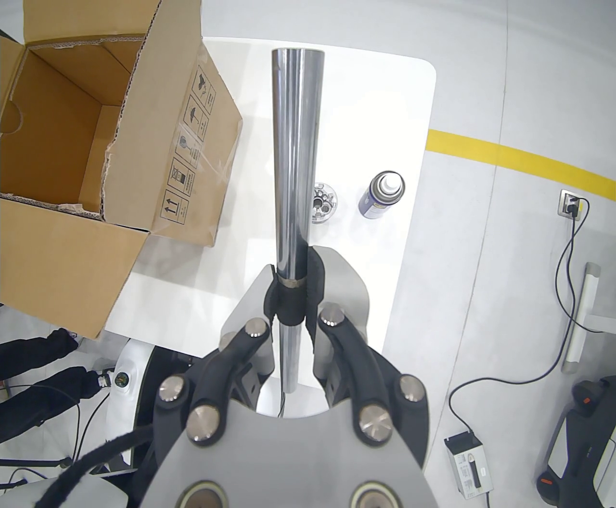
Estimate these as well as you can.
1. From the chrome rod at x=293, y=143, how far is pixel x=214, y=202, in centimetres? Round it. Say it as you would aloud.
thirty-three centimetres
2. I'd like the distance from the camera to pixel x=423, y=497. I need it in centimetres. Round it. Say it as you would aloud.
five centimetres
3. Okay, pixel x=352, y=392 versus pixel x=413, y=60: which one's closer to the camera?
pixel x=352, y=392
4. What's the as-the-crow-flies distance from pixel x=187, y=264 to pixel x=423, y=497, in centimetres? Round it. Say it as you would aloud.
forty-four centimetres
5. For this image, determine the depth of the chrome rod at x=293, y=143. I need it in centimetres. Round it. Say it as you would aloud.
eight centimetres
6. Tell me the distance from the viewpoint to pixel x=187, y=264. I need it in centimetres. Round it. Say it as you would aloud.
forty-two centimetres
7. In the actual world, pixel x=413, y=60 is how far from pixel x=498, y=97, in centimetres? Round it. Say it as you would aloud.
one hundred centimetres
